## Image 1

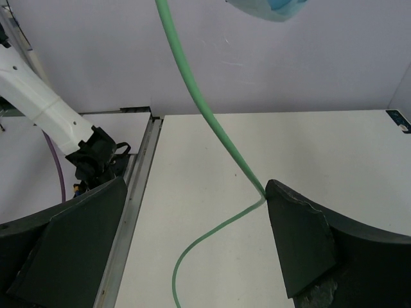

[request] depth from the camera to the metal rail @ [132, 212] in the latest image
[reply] ~53.9cm
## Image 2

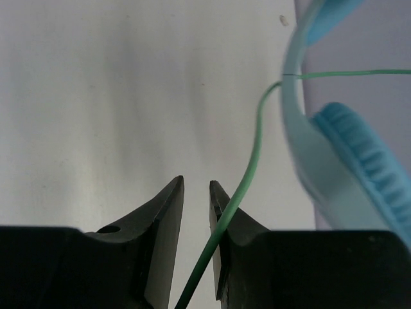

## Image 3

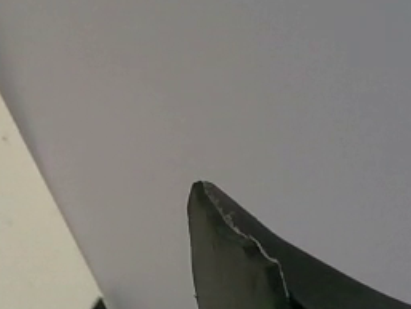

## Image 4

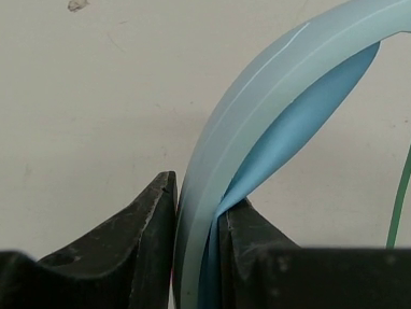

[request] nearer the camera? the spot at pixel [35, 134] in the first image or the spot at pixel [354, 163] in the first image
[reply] the spot at pixel [354, 163] in the first image
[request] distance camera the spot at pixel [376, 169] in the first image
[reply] ~57.6cm
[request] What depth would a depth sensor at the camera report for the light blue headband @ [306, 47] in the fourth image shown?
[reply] ~11.0cm
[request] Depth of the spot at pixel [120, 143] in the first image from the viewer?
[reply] ~65.0cm
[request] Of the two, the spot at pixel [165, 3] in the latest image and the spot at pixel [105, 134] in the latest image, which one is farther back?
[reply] the spot at pixel [165, 3] in the latest image
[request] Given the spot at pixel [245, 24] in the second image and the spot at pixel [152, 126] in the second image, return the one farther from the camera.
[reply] the spot at pixel [245, 24] in the second image
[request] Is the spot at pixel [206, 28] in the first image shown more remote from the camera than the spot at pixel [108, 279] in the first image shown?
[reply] yes
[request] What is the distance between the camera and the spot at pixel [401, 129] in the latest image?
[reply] ~43.7cm
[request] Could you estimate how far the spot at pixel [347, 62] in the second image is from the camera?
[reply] ~54.8cm
